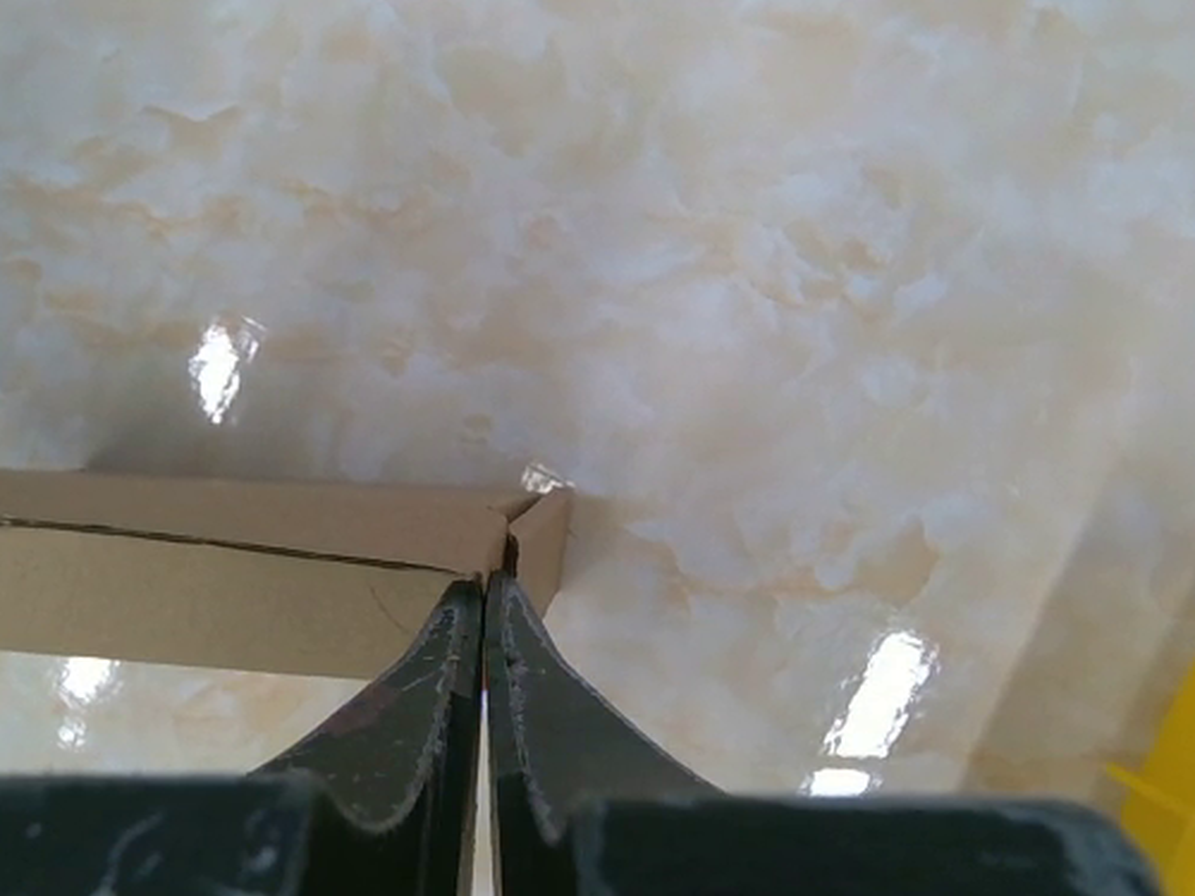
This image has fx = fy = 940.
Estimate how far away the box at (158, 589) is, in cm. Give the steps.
True span ≈ 3.2 cm
Edges: (155, 659), (163, 478)
Apparent span = √((163 - 155)² + (659 - 478)²) = 181 px
Depth = focal length · true span / apparent span = 940 · 3.2 / 181 = 16.6 cm
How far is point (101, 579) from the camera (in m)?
0.160
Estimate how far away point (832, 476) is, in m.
0.224
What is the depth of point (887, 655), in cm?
22.1
